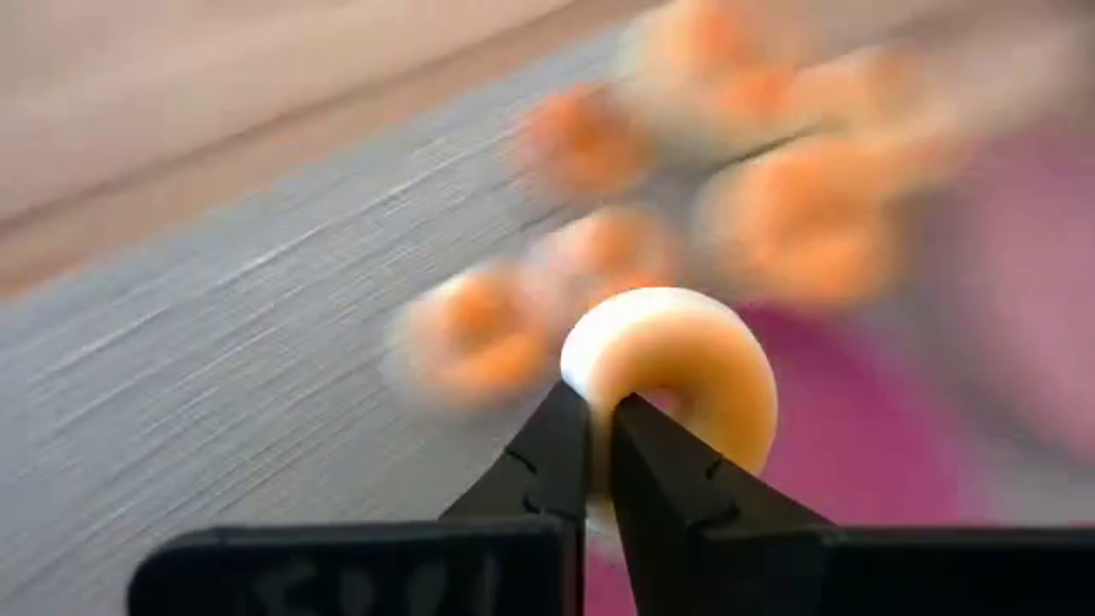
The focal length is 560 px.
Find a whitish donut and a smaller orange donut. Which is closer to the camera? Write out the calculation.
Whitish donut: at (473, 343), depth ~ 19.9 cm
Smaller orange donut: at (584, 142), depth ~ 23.9 cm
Depths: 19.9 < 23.9
Closer to the camera: whitish donut
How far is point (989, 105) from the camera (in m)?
0.386
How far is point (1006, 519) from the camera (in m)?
0.293
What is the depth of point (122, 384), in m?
0.178
